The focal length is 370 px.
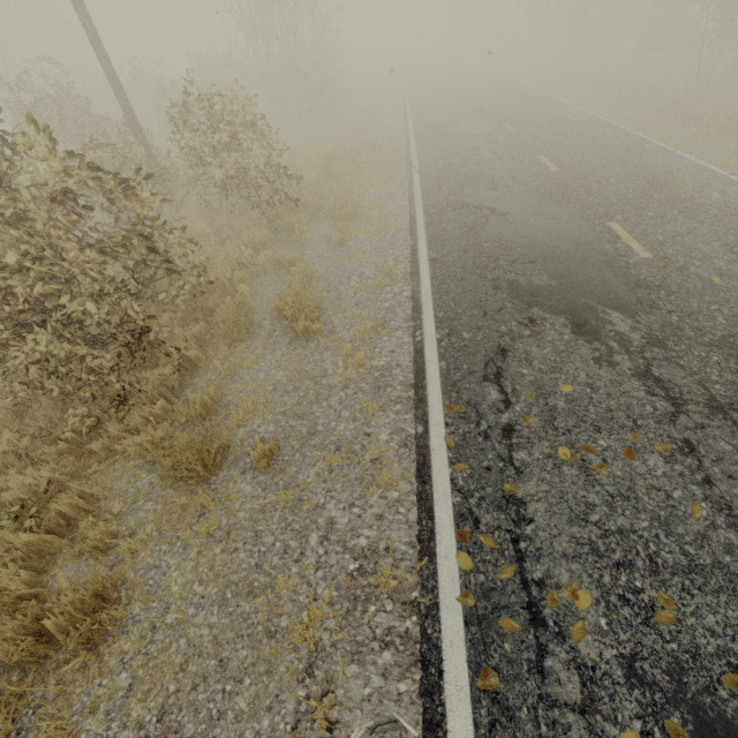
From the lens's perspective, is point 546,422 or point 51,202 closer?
point 546,422

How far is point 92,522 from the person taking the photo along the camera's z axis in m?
3.83

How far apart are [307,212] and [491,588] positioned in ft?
29.9

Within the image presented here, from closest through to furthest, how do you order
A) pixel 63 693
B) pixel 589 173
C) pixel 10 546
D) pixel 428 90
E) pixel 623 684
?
pixel 623 684 → pixel 63 693 → pixel 10 546 → pixel 589 173 → pixel 428 90

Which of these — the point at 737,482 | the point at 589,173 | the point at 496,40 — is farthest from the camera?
the point at 496,40

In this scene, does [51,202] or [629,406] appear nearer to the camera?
[629,406]

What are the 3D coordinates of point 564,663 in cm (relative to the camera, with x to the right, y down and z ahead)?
(133, 200, 251)

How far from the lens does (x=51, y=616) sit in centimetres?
290

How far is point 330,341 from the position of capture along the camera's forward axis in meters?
5.74

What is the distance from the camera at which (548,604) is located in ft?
9.03

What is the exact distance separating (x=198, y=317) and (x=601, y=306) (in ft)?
21.3

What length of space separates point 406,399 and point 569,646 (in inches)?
108

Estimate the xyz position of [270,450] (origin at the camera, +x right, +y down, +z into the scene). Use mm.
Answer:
(-1115, 919, 4172)

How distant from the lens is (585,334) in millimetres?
4871

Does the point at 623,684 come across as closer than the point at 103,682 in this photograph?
Yes

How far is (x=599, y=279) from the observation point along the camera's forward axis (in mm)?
5773

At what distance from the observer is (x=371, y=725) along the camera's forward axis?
8.22ft

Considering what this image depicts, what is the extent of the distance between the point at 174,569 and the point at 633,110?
21498mm

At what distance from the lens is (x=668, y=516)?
10.2 feet

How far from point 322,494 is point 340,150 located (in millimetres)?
13477

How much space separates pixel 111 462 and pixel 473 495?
4.34 m

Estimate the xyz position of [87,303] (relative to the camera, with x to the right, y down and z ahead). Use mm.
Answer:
(-3420, -790, 4477)

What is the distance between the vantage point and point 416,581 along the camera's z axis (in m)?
3.10
